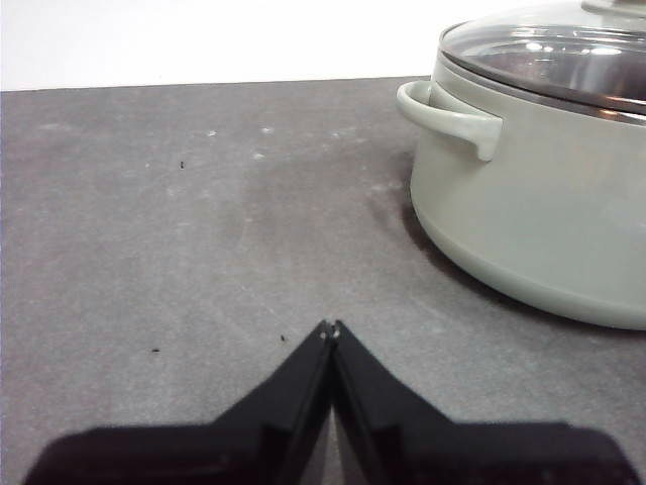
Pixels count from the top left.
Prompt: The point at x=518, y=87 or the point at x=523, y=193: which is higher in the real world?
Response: The point at x=518, y=87.

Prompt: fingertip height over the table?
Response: Approximately 10.8 cm.

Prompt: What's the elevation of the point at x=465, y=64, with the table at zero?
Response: Approximately 14.0 cm.

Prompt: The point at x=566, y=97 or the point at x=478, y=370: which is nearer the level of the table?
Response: The point at x=478, y=370.

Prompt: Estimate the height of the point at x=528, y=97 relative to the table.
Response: Approximately 13.6 cm.

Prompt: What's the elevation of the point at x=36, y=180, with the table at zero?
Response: Approximately 0.0 cm.

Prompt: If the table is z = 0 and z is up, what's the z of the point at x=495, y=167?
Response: Approximately 9.7 cm.

